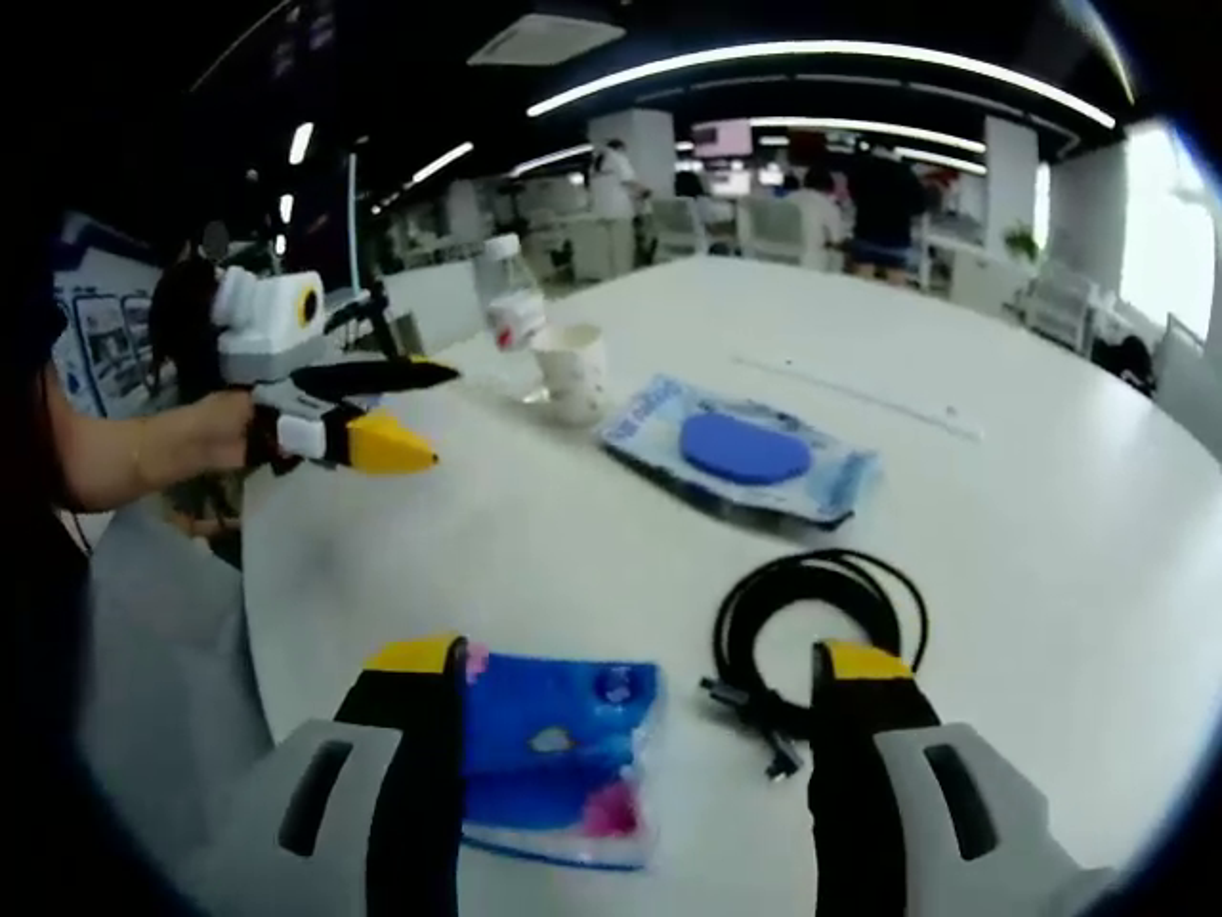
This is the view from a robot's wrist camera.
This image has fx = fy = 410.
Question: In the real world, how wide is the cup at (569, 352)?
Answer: 5.4 centimeters

